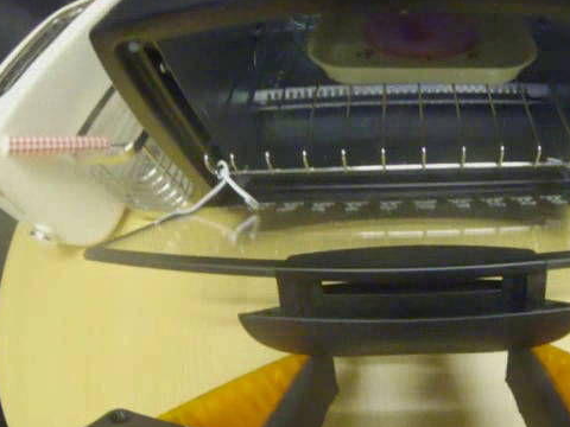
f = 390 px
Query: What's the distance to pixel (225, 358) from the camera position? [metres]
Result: approximately 0.249 metres
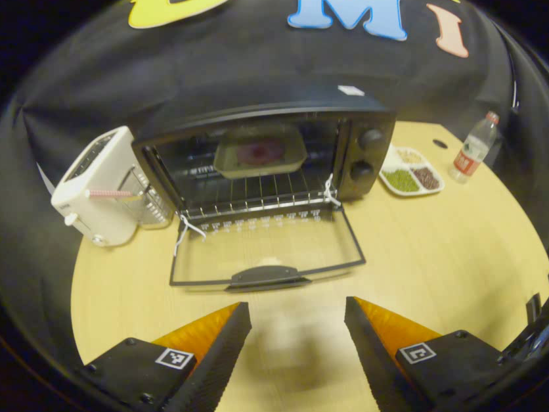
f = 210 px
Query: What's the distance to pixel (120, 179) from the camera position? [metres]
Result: approximately 0.304 metres
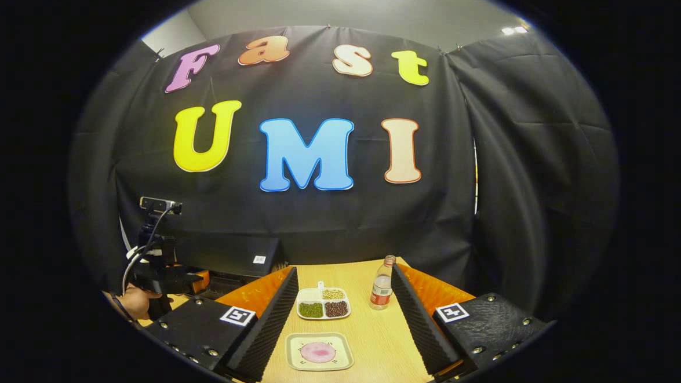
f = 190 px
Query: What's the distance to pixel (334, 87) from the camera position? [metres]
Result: approximately 0.613 metres
